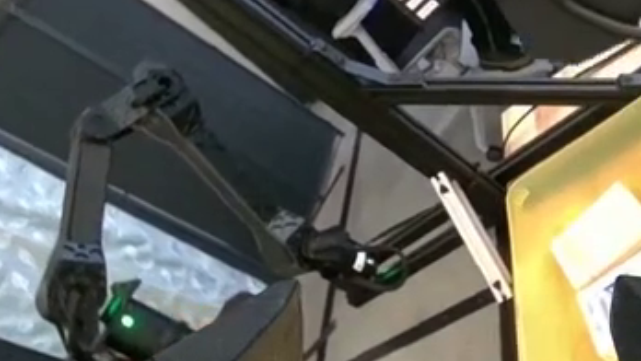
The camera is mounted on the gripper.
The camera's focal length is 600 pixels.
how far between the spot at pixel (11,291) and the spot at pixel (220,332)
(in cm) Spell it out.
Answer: Two hundred thirty-four centimetres
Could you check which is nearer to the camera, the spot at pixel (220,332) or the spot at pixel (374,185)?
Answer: The spot at pixel (220,332)
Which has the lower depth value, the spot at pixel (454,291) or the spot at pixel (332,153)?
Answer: The spot at pixel (454,291)
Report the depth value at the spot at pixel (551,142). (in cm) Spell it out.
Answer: Sixty-four centimetres
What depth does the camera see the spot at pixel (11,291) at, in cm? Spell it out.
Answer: Two hundred sixteen centimetres
